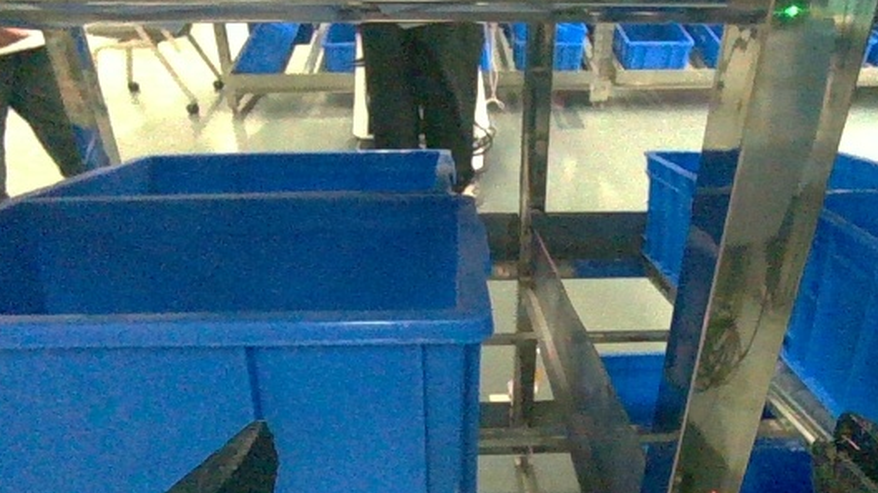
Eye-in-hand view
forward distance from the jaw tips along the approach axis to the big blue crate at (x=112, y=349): 23.1 cm
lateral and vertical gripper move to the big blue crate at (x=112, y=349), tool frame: 22.4 cm left, 15.6 cm down
